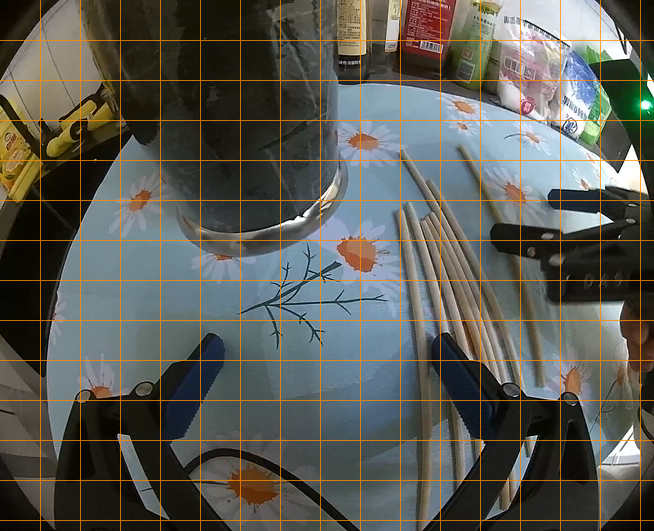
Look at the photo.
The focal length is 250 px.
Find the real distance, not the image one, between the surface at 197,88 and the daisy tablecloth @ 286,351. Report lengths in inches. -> Somewhere around 4.5 inches.
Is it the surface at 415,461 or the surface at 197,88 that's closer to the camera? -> It looks like the surface at 197,88 is nearer.
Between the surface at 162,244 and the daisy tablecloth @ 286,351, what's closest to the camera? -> The daisy tablecloth @ 286,351 sits closer.
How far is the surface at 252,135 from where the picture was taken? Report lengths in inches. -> Estimated at 3.1 inches.
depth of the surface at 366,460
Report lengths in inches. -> Close to 3.5 inches.
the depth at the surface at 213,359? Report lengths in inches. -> The camera is 3.9 inches from the surface at 213,359.
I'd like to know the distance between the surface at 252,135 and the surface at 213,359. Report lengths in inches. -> Straight line: 3.7 inches.
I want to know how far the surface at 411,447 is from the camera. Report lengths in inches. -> Approximately 3.6 inches.
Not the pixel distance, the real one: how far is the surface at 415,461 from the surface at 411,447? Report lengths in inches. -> I'd say 0.4 inches.
